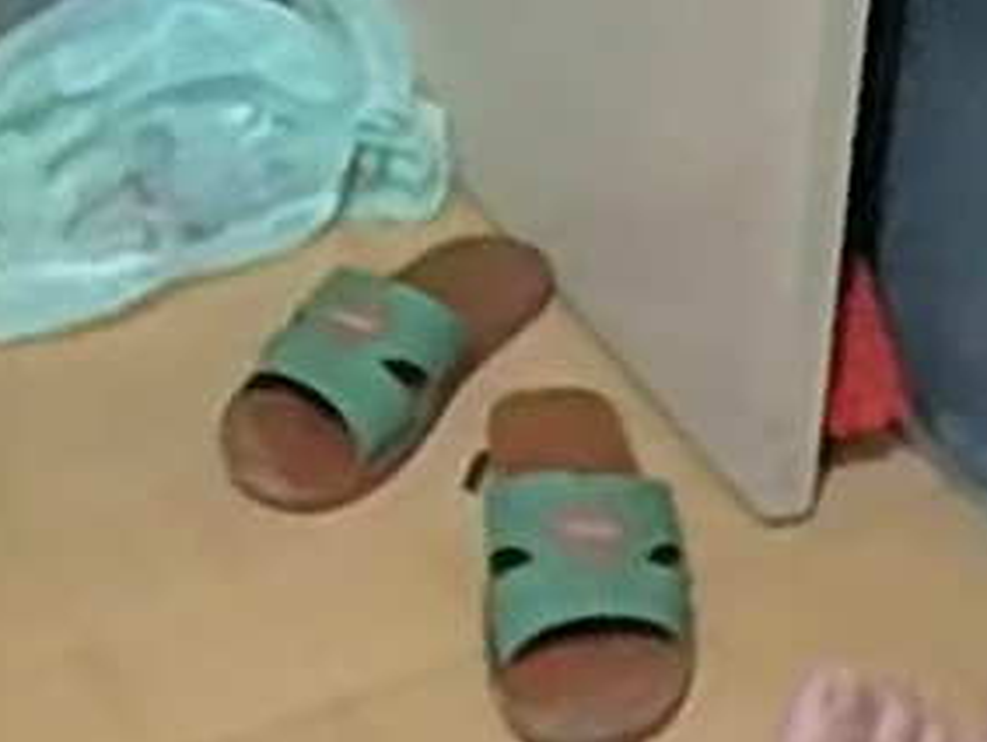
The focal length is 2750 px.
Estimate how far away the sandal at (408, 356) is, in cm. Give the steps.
Opposite edges: (494, 233), (250, 496)
Real size ≈ 17.4 cm
Apparent size = sqrt((494 - 250)^2 + (496 - 233)^2) = 359 px
Distance from the camera = focal length * real size / apparent size = 2750 * 17.4 / 359 = 133.3 cm
